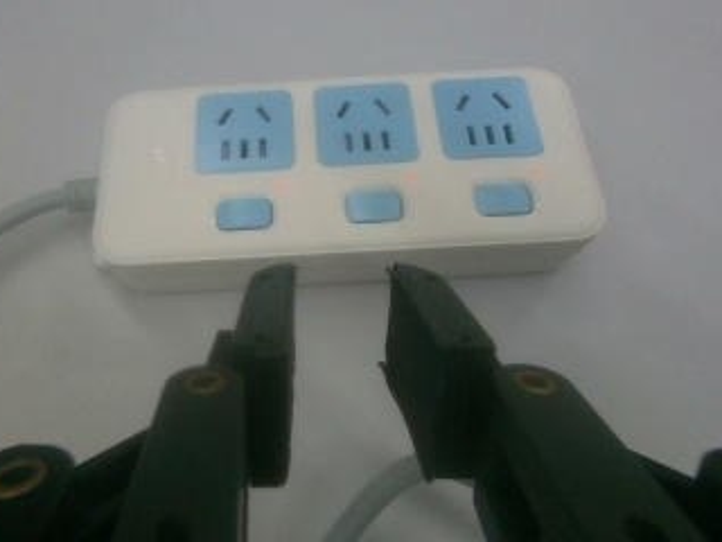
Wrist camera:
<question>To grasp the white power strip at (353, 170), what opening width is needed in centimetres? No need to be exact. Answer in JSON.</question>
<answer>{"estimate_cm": 7}</answer>
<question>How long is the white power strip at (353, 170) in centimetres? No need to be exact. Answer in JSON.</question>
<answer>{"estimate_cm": 17}</answer>
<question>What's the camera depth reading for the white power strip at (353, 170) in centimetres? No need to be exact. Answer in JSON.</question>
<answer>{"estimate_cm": 16}</answer>
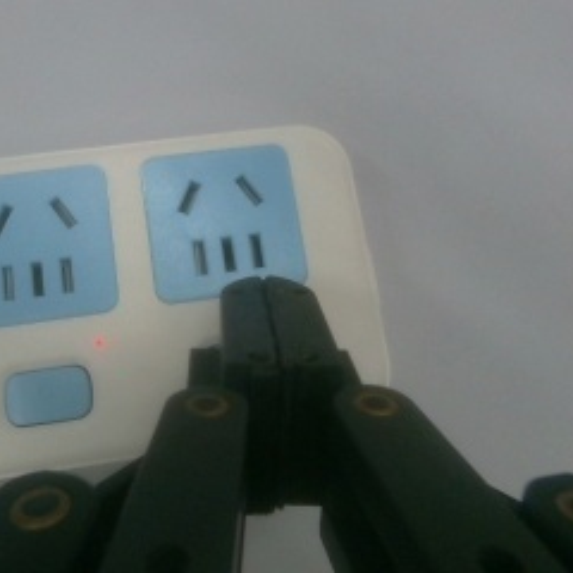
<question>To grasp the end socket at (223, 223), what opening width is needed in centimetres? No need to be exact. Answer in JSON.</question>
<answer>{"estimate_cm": 3}</answer>
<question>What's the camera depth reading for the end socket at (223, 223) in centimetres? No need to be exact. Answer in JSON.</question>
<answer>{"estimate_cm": 12}</answer>
